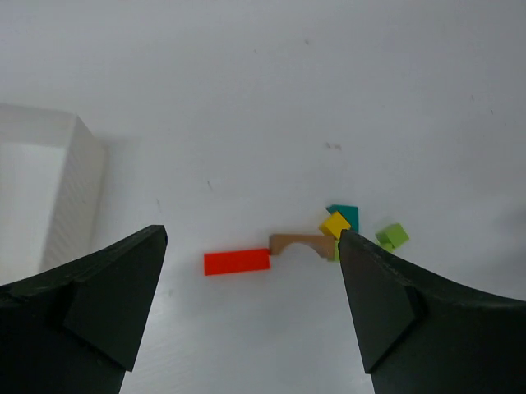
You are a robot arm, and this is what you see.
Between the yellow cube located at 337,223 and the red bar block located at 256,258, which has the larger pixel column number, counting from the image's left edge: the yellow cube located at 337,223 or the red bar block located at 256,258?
the yellow cube

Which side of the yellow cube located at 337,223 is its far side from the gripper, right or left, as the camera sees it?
right

